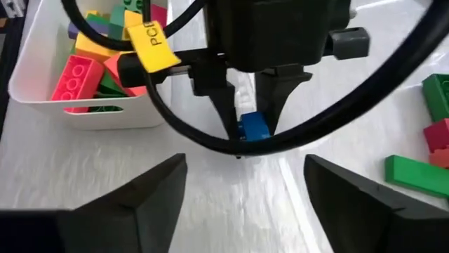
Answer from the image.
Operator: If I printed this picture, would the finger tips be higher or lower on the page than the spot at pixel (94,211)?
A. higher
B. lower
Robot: A. higher
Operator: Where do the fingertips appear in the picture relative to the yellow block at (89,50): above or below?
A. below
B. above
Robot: A. below
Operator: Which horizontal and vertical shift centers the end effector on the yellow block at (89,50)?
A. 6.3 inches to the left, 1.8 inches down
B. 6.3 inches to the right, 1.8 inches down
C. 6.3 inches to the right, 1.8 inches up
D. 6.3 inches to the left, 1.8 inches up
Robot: D. 6.3 inches to the left, 1.8 inches up
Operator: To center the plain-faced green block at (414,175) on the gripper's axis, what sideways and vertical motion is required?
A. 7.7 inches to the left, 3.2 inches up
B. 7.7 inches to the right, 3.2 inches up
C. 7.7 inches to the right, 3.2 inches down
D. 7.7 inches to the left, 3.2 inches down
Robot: C. 7.7 inches to the right, 3.2 inches down
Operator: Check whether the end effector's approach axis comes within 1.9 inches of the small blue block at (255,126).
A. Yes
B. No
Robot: A. Yes
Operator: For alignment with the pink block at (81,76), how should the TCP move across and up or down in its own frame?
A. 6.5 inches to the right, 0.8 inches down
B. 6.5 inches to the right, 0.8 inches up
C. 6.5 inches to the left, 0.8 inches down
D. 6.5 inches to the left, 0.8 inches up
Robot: D. 6.5 inches to the left, 0.8 inches up
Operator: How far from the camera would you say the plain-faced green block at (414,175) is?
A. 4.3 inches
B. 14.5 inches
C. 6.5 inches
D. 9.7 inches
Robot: D. 9.7 inches
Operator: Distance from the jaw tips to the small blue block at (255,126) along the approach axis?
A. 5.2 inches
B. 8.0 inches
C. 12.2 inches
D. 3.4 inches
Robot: D. 3.4 inches
